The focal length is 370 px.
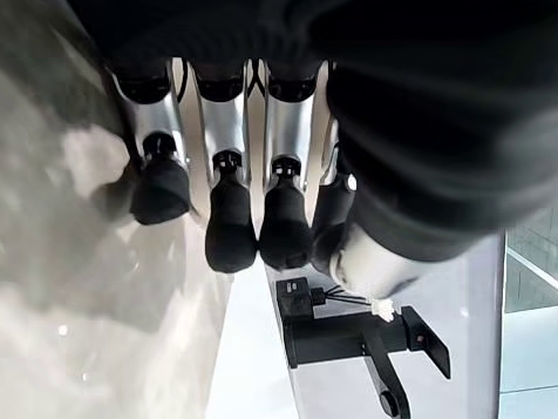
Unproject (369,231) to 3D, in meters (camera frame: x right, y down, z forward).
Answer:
(0.020, 0.005, 0.080)

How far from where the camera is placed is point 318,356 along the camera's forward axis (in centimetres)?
45.8

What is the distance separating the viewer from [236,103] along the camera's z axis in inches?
4.51

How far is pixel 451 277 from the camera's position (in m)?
0.511

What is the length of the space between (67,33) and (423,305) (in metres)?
0.543

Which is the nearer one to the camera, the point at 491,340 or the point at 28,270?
the point at 28,270

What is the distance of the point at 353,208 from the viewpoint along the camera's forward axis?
84 mm

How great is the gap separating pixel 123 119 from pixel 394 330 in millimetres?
437

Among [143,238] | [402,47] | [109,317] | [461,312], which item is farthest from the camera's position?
[461,312]

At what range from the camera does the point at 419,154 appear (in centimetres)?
5.8

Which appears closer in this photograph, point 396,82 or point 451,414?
point 396,82

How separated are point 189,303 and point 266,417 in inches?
15.18

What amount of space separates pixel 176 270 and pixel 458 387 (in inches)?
24.49

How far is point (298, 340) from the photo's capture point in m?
0.456

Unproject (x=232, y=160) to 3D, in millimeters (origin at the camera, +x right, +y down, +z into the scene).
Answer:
(-16, -17, 128)

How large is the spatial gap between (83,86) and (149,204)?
0.104 feet

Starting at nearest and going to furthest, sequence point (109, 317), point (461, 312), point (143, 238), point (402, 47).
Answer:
point (402, 47) → point (109, 317) → point (143, 238) → point (461, 312)

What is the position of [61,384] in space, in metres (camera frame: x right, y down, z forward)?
(-0.035, 0.028, 0.056)

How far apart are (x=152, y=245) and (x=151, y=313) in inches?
0.73

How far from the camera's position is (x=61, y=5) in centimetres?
7.2

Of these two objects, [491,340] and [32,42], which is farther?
[491,340]

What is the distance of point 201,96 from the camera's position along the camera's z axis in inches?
4.35

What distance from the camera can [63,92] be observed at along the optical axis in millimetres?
68
